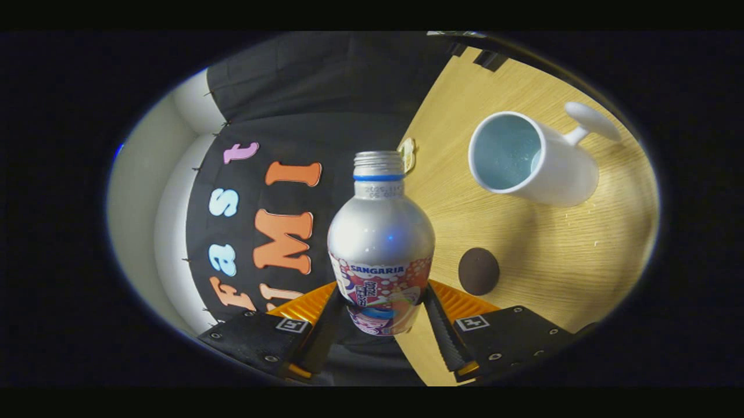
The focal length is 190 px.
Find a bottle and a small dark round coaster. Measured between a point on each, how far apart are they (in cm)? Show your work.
Bottle: at (381, 231), depth ~ 9.1 cm
Small dark round coaster: at (479, 265), depth ~ 20.8 cm
Difference across the image ~ 14.2 cm
Depth difference = 20.8 - 9.1 = 11.7 cm
Straight-line distance = sqrt(difference across the image**2 + depth difference**2) = sqrt(14.2**2 + 11.7**2) = 18.4 cm
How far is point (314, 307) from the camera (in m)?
0.10
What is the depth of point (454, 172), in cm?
27.4
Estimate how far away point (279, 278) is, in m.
0.67
